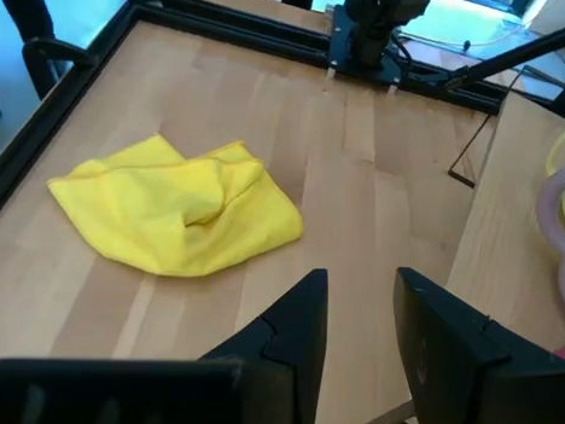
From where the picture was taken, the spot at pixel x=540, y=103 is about 671 mm away.
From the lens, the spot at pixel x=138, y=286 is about 384 mm away.
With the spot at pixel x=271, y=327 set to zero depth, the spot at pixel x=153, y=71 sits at 502 mm.
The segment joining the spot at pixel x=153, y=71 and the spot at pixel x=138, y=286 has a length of 329 mm.
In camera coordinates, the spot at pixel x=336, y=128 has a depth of 568 mm.
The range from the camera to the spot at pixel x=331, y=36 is 674 mm.
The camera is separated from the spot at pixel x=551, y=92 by 697 mm.
